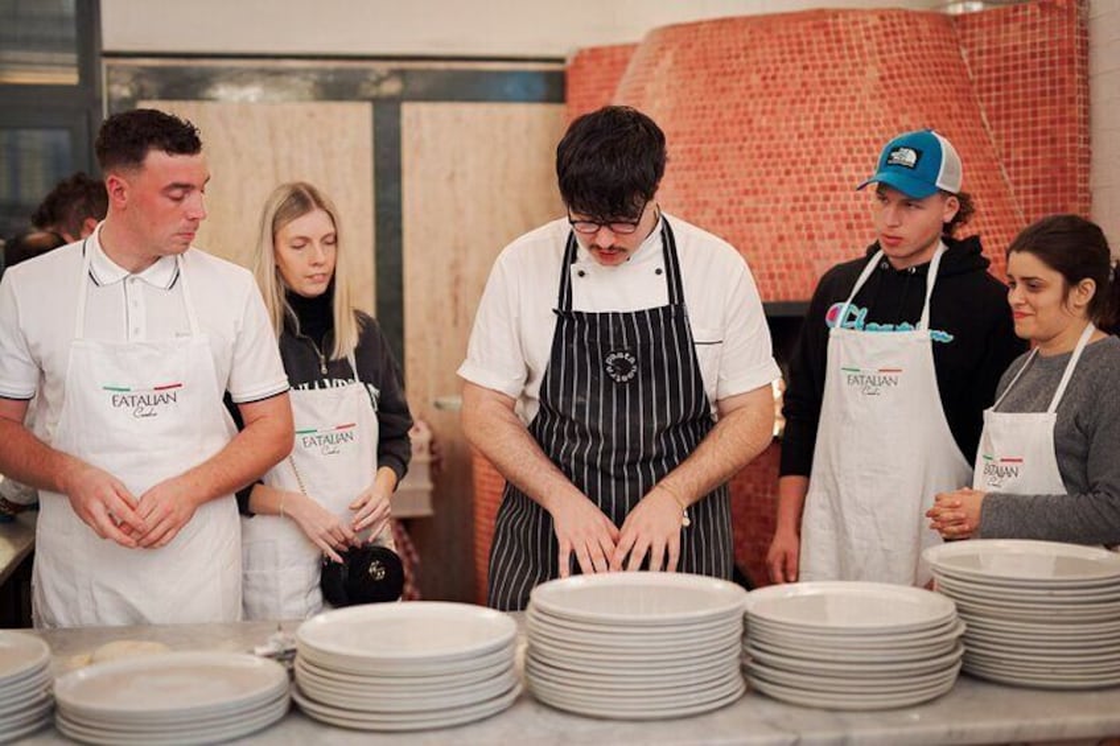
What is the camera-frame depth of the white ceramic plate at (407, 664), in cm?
185.8
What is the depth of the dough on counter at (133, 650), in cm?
211.1
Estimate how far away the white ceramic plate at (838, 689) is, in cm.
194.4
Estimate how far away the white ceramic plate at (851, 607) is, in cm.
212.5
